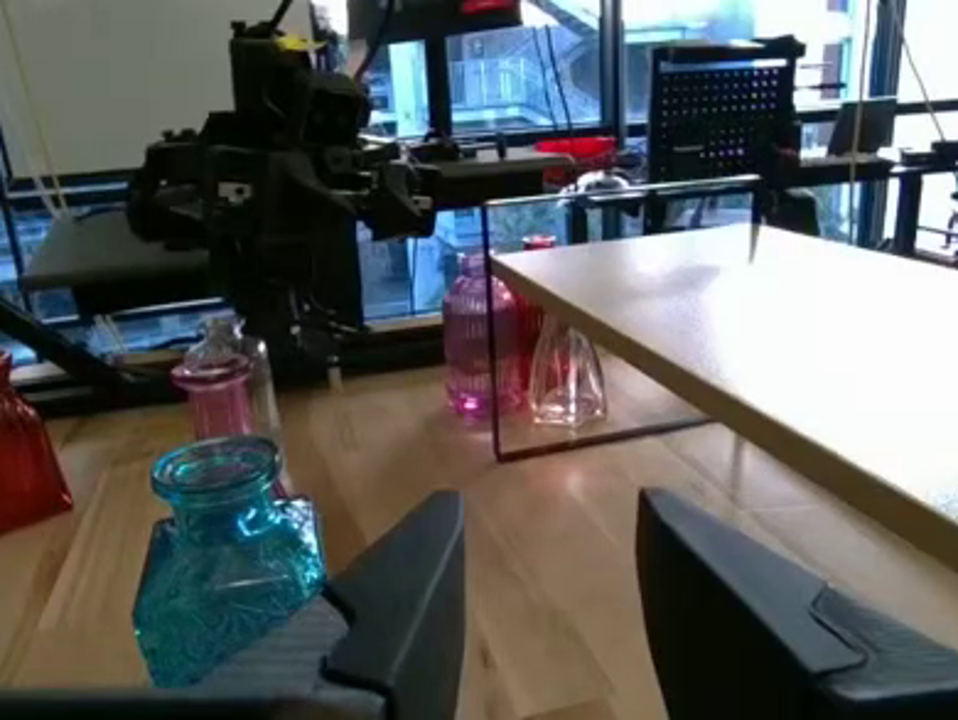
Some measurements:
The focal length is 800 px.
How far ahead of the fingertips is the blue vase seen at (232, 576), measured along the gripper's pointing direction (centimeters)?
Approximately 13 cm.
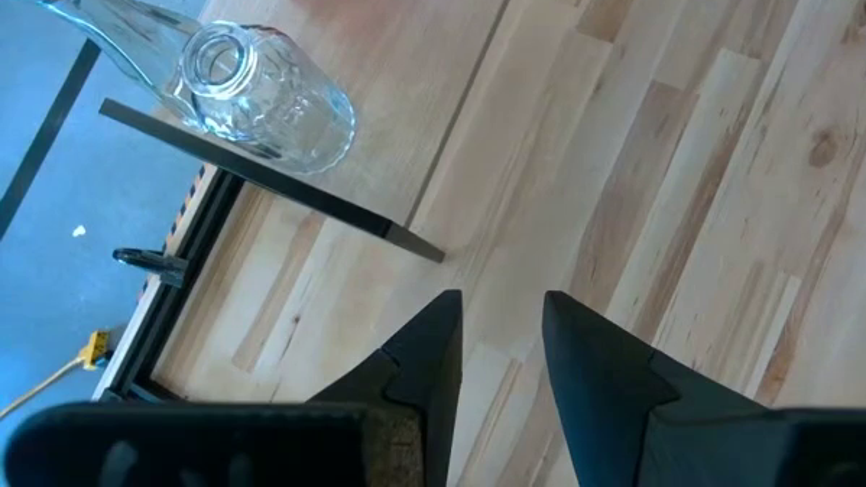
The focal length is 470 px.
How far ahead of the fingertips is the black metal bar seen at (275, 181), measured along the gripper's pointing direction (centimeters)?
Approximately 16 cm.
